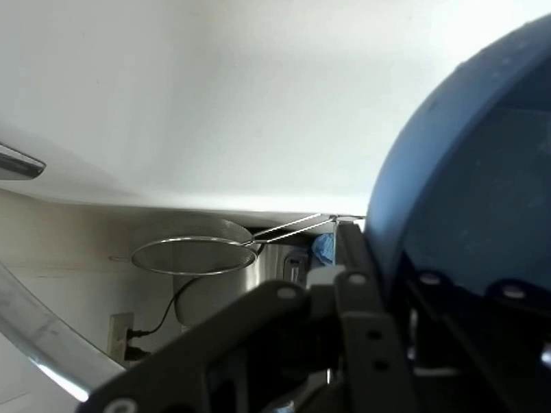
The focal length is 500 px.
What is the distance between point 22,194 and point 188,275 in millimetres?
450

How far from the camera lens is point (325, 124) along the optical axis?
1.850 feet

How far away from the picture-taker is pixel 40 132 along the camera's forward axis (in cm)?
38.6

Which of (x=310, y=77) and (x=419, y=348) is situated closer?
(x=419, y=348)

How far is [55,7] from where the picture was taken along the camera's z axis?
0.36 metres

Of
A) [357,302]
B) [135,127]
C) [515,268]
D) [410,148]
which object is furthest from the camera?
[135,127]

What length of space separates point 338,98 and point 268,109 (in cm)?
8.0

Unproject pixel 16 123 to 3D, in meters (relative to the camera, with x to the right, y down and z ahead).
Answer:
(-0.185, -0.060, 0.359)

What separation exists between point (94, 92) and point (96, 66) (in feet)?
0.07

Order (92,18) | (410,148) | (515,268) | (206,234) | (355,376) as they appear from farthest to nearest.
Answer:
(206,234) → (92,18) → (515,268) → (410,148) → (355,376)

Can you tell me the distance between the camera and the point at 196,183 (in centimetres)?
56.7

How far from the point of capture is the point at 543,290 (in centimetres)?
12.2

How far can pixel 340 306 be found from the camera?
0.11m

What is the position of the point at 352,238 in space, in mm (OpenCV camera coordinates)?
(24, 10, 154)

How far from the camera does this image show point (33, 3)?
0.34 meters

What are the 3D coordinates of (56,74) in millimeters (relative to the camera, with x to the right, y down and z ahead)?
(-169, -102, 387)

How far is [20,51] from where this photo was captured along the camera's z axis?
1.123ft

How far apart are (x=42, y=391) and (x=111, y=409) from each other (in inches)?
28.76

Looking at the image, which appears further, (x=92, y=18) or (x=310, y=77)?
(x=310, y=77)

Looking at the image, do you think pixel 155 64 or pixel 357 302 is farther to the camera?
pixel 155 64

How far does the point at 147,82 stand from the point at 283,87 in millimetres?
148

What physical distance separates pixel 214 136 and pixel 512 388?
51.0cm

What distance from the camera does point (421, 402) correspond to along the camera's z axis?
0.08 metres
